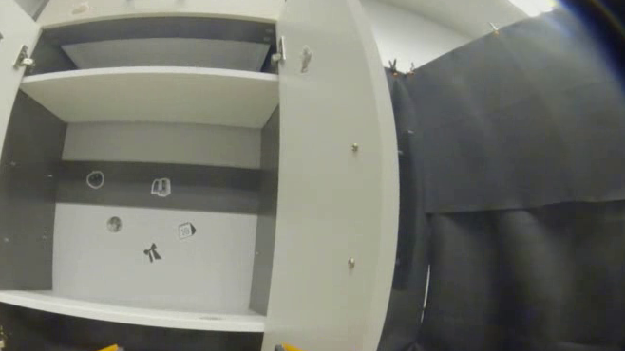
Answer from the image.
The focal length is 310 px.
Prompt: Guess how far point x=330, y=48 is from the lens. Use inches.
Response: 10.4 in.

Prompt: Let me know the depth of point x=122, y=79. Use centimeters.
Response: 37.3 cm.

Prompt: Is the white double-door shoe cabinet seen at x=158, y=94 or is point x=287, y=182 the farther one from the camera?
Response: The white double-door shoe cabinet seen at x=158, y=94.

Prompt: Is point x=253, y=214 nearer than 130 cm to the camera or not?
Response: Yes.

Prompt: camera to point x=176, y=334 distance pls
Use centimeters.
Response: 49.1 cm.

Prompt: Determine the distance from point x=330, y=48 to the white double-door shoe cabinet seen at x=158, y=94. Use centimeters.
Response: 33.0 cm.

